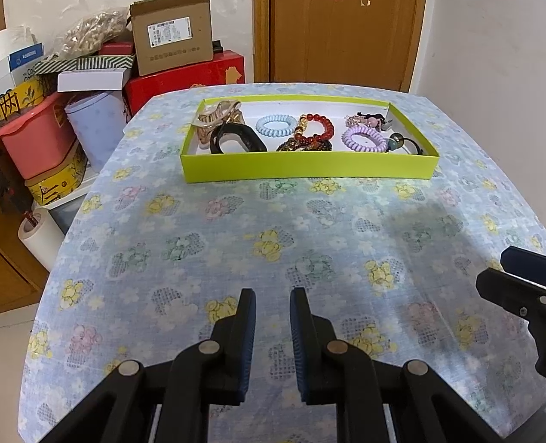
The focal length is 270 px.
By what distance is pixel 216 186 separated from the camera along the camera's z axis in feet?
0.829

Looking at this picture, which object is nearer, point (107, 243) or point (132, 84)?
point (107, 243)

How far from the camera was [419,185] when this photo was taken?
26.3cm

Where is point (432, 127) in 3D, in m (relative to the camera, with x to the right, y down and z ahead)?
(0.272, -0.162, 0.372)

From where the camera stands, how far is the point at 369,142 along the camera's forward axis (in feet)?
1.023

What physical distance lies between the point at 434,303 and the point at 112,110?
83.2 cm

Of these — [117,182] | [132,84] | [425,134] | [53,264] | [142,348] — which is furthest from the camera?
[132,84]

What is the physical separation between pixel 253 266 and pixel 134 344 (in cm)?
10.3

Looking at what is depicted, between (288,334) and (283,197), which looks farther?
(283,197)

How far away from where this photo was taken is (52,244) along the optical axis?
602 mm

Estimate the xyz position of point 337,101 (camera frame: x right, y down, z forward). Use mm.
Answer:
(92, -173, 346)

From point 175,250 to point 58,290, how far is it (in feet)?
0.383

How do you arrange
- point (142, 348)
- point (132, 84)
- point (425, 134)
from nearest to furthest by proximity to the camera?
point (142, 348), point (425, 134), point (132, 84)

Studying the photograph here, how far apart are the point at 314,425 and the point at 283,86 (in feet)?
1.658

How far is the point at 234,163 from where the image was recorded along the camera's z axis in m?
0.242

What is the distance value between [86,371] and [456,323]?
0.883 ft

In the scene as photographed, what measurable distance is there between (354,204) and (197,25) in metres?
0.758

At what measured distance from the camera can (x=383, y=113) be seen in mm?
353

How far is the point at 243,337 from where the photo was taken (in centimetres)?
8.1

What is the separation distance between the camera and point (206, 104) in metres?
0.333

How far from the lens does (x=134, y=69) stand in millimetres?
647

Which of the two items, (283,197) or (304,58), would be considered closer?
(283,197)

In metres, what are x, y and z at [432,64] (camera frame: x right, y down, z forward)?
(0.880, -0.872, 1.073)
